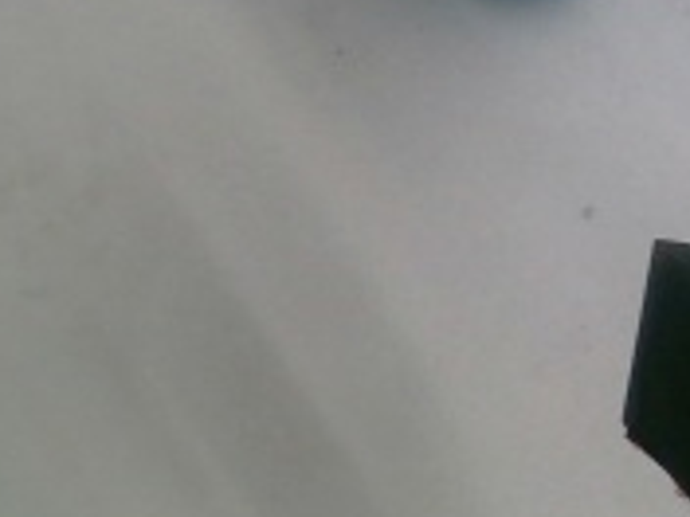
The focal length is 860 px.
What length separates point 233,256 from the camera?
0.213m

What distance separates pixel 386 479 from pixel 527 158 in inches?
3.40

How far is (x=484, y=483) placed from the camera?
0.221 meters

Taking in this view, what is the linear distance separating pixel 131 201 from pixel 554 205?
0.339 feet

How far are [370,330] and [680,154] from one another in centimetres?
8.5

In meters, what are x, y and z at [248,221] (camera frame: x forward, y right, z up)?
(0.212, -0.024, 0.009)

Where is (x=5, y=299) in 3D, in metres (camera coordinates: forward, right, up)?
(0.210, -0.087, -0.011)

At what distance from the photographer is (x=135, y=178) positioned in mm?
211

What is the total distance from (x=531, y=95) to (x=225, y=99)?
0.074 m

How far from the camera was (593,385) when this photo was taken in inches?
8.72

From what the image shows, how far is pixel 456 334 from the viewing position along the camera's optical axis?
8.55 inches

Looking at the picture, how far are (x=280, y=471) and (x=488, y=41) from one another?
11.8 cm

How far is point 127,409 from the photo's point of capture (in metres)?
0.215

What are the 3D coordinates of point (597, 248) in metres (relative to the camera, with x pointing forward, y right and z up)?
(0.219, 0.059, 0.003)

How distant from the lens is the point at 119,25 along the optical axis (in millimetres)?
209

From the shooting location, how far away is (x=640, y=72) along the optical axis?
0.220 m

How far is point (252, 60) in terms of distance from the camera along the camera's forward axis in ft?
0.688

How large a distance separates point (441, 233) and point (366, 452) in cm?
5.8
